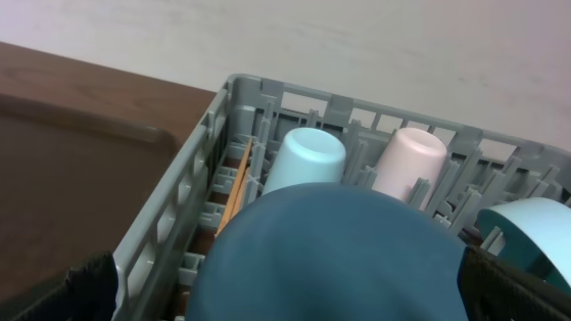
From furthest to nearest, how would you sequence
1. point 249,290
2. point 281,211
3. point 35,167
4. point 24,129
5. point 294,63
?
point 294,63 > point 24,129 > point 35,167 > point 281,211 > point 249,290

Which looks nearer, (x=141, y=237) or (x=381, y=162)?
(x=141, y=237)

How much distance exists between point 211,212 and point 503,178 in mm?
392

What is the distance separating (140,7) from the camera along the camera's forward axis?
0.552 m

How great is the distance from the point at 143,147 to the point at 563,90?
686 mm

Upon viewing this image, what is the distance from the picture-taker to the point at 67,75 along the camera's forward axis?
0.537m

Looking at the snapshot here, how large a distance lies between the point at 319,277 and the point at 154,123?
1.255 feet

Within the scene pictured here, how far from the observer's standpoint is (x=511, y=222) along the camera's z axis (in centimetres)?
25.4

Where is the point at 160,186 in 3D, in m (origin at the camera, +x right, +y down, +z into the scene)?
(-0.080, 0.017, 0.215)

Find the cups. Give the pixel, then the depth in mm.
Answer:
[308, 162], 273 mm

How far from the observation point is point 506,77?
0.560 meters

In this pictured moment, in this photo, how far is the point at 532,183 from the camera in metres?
0.483

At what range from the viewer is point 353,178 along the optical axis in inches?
17.43

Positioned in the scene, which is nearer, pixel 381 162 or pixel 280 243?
pixel 280 243

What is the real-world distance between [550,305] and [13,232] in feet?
1.137

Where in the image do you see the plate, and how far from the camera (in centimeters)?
(334, 270), 17.0 centimeters

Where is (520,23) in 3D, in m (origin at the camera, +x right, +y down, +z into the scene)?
(0.375, -0.219, 0.515)

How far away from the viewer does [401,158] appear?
0.344 meters

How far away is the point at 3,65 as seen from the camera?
0.514 metres
